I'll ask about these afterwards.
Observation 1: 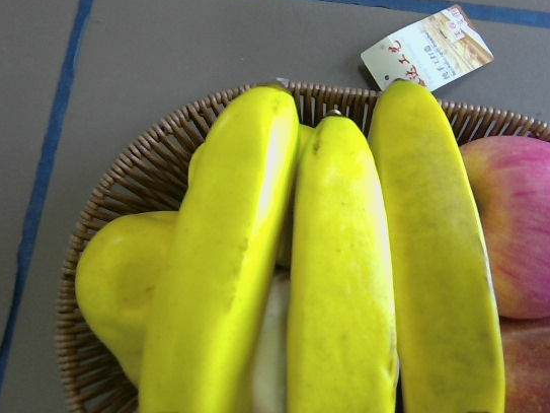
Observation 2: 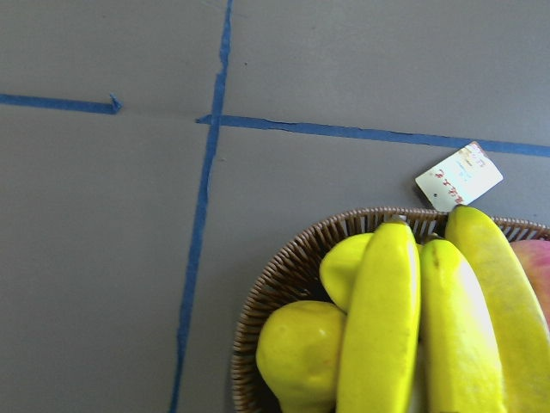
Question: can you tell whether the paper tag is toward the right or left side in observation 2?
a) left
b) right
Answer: b

